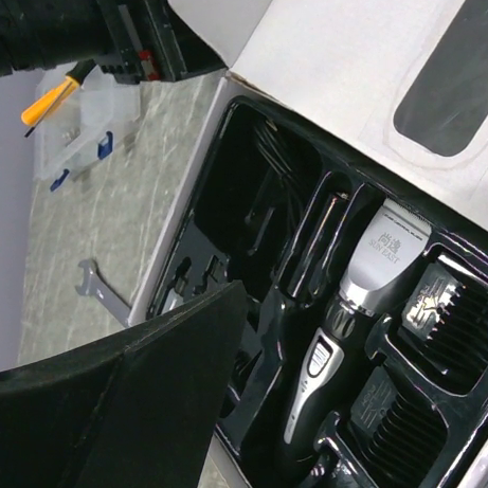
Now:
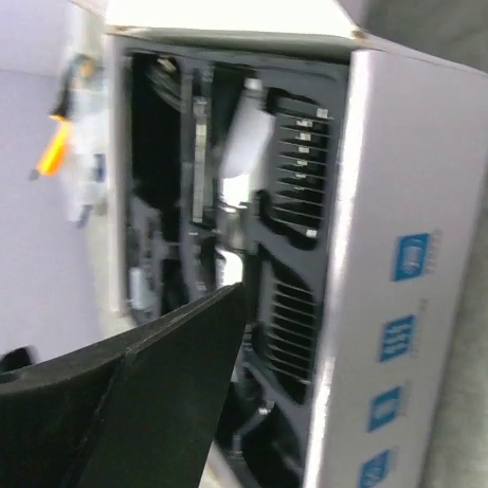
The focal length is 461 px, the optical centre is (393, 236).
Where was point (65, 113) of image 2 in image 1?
[82, 79]
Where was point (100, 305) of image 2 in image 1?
[35, 266]
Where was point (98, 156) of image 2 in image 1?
[109, 134]
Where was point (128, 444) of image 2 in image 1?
on the gripper
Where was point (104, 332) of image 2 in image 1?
[30, 297]
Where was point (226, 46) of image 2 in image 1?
[384, 173]
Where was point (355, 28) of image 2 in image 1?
out of view
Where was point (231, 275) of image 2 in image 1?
[331, 364]
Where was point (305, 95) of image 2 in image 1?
[487, 280]
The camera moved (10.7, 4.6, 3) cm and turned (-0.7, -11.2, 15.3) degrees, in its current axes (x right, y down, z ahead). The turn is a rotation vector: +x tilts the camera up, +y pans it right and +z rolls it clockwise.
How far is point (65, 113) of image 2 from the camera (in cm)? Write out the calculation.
In image 1: (82, 79)
Lens distortion: too large to triangulate
Depth by eye ≈ 52.7 cm
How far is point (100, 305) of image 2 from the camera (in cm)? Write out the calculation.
In image 1: (35, 266)
Lens distortion: too large to triangulate
Depth by eye ≈ 71.6 cm
